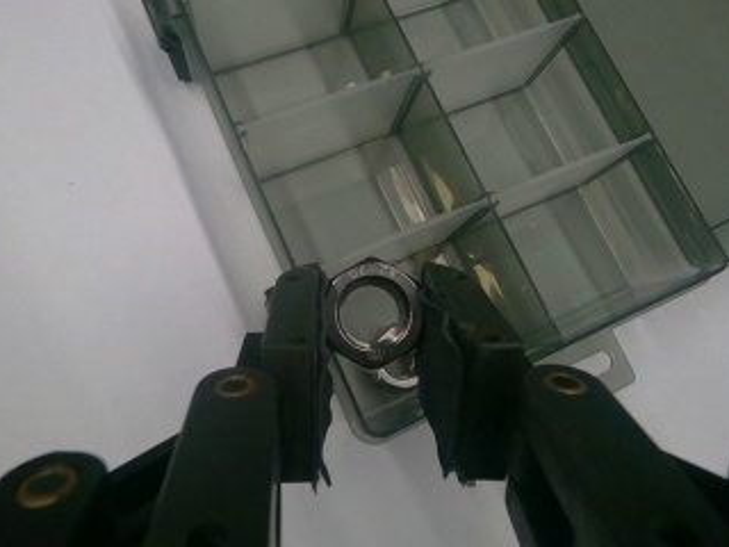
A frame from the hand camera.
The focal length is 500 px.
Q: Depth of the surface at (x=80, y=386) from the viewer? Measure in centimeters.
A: 15.9 centimeters
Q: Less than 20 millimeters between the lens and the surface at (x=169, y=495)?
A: no
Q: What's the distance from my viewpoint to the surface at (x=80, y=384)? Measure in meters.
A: 0.159 meters
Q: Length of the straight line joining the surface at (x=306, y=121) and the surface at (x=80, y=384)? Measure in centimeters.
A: 11.4 centimeters
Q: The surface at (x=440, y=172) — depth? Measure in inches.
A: 6.9 inches
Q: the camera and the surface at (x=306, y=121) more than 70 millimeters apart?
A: yes
